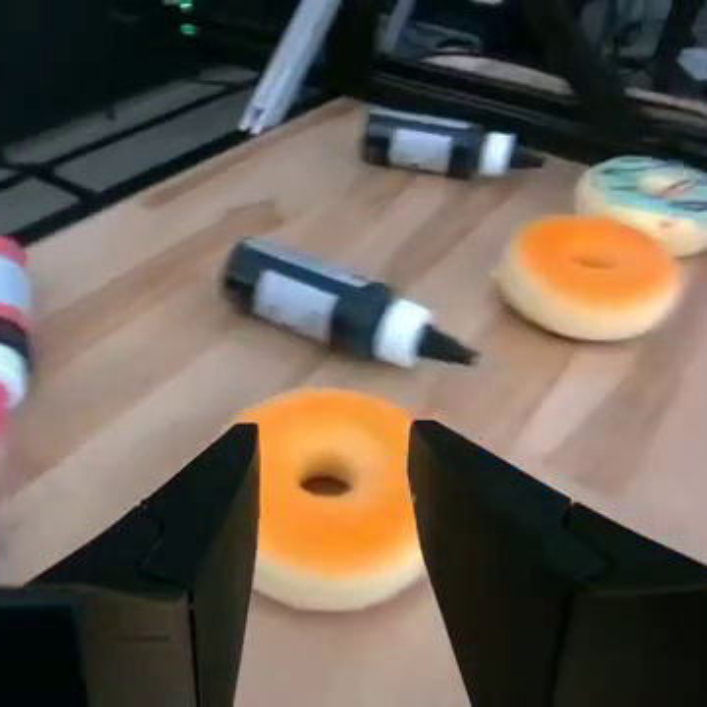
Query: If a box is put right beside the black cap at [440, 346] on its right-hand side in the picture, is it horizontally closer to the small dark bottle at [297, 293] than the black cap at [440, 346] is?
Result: no
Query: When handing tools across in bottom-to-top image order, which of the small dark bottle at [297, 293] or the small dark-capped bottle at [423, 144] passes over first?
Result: the small dark bottle
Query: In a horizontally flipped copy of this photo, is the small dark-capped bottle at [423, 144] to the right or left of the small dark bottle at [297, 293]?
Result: left
